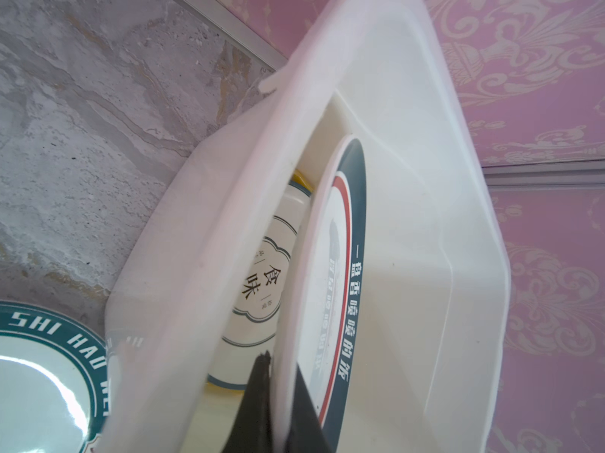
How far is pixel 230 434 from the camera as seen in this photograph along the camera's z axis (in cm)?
6.0

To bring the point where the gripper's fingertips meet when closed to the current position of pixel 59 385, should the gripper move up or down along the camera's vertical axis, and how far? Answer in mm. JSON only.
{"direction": "down", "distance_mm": 56}

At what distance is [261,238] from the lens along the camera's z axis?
0.074m

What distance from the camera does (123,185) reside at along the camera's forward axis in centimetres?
18.5

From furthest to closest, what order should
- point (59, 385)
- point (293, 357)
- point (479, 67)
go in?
point (479, 67) > point (59, 385) > point (293, 357)

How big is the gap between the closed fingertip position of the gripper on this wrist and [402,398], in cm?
26.1

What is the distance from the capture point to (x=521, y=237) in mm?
506

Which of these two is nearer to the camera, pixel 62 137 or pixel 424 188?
pixel 62 137

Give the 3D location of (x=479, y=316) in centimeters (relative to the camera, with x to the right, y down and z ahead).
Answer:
(18.6, 9.0, 29.3)

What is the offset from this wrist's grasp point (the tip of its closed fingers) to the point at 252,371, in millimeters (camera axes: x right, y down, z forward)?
(-7, -4, -11)

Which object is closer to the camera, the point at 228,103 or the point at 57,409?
the point at 57,409

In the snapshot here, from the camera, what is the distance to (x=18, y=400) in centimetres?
14.9

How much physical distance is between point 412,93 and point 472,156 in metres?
0.073

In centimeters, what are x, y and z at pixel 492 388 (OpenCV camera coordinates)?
(18.3, 14.8, 27.0)

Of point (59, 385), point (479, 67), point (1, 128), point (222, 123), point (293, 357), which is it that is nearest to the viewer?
point (293, 357)

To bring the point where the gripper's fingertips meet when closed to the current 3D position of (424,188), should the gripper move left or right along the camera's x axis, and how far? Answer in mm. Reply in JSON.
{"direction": "right", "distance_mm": 107}

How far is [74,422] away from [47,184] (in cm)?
16.1

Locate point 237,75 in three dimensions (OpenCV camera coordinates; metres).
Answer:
(-0.066, -0.141, 0.247)

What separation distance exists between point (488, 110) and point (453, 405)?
333mm

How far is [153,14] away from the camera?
191mm

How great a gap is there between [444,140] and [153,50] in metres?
0.227

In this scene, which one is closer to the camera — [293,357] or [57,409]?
[293,357]

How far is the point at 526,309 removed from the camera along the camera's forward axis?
0.486m

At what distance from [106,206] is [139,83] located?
95mm

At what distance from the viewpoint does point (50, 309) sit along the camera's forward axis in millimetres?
146

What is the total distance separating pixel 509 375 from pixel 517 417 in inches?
2.34

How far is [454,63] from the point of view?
0.939 feet
